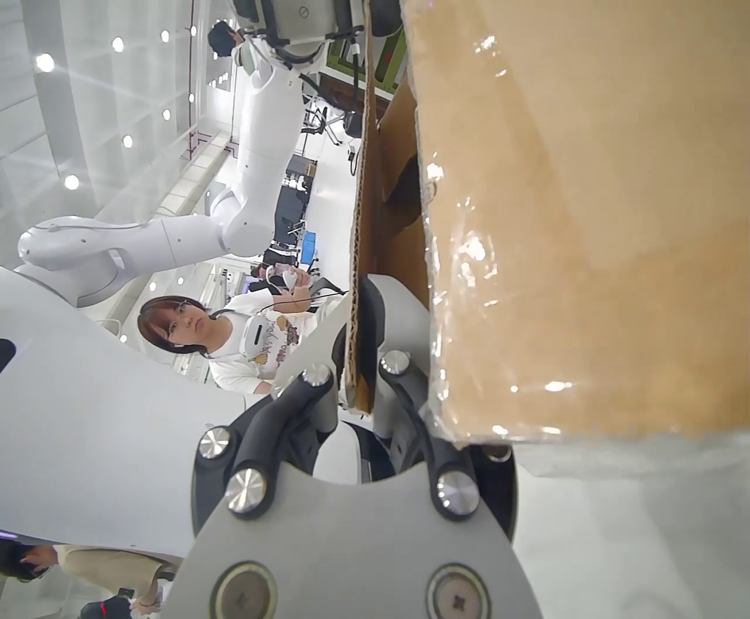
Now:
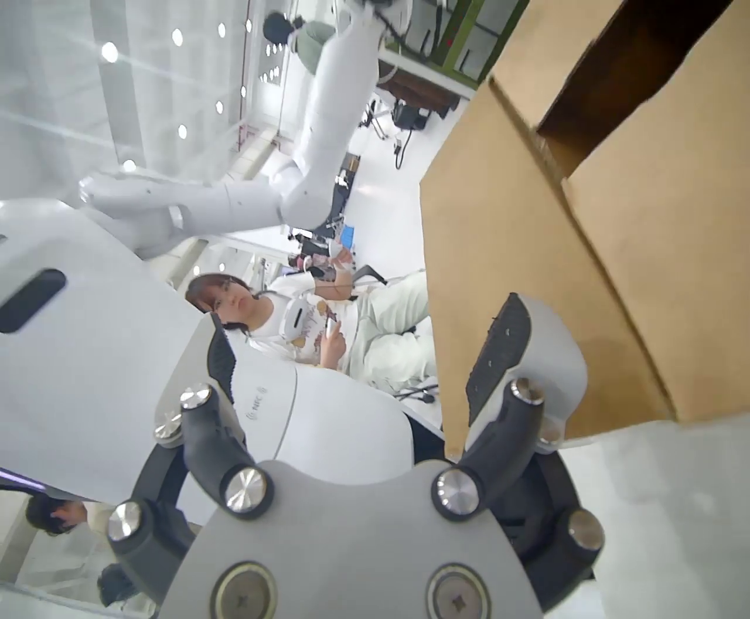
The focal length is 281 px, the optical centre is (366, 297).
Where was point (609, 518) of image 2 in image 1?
hidden
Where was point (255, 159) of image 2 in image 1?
[208, 167]
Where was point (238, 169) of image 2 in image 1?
[190, 177]
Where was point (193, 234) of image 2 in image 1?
[136, 275]
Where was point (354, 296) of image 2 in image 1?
[314, 308]
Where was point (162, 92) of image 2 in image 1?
[103, 102]
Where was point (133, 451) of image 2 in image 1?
[92, 495]
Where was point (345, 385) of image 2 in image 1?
hidden
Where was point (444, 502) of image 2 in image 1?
on the gripper
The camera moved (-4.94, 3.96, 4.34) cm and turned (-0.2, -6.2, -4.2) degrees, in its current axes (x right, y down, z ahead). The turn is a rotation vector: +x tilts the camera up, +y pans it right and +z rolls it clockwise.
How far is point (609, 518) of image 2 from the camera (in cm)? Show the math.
Same point in image 1: hidden, so can't triangulate
Depth by eye: about 21.1 cm
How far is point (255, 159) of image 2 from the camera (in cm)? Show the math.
Same point in image 1: (208, 167)
Lens distortion: small
With the camera's turn undone = (208, 167) rotated by (0.2, 6.2, 4.2) degrees = (255, 163)
Shift in y = 163 - 159 = 4 px, too small to triangulate
Depth by eye: about 623.4 cm
